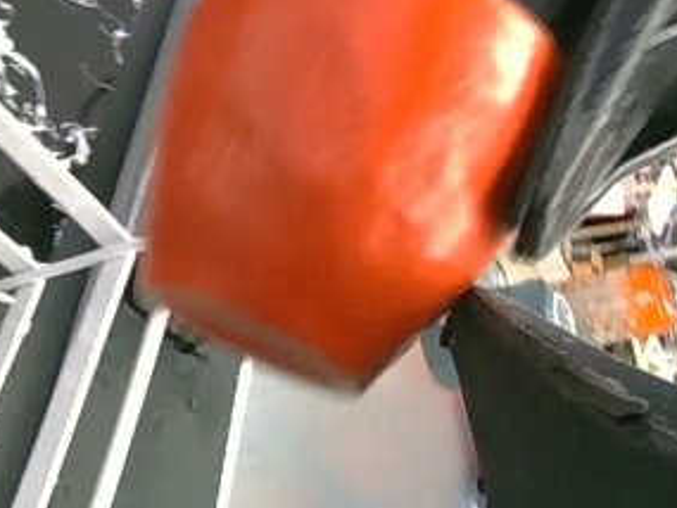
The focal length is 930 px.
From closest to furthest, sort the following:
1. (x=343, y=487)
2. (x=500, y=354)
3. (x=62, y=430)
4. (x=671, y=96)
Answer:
(x=500, y=354) < (x=671, y=96) < (x=62, y=430) < (x=343, y=487)

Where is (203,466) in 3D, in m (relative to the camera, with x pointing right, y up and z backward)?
(-0.078, -0.121, -0.535)

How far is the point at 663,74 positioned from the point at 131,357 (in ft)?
1.276

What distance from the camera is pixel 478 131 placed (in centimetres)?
13.1

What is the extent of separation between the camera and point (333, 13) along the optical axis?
0.419 feet

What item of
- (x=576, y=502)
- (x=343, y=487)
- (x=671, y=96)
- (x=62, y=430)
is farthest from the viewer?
(x=343, y=487)

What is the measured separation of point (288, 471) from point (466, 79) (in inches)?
20.31

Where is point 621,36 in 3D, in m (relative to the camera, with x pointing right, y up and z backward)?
(0.039, 0.031, -0.135)

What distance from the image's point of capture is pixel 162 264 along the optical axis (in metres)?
0.137

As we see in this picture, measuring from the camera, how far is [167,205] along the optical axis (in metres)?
0.137

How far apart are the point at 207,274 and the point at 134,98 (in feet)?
1.492

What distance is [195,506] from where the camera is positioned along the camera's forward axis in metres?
0.523

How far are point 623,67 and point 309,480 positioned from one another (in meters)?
0.533

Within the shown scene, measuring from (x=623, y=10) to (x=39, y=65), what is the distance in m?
0.417

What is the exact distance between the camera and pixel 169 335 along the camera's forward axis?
533 mm

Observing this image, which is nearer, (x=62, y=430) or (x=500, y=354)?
(x=500, y=354)

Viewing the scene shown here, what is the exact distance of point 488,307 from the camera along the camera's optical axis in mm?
138

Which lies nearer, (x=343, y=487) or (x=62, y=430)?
(x=62, y=430)

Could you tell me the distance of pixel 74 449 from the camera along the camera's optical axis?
455 millimetres

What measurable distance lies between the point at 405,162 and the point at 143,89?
18.75 inches

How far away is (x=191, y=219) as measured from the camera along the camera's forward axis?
132mm

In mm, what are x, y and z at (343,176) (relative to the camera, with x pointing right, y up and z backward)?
(0, 10, -125)
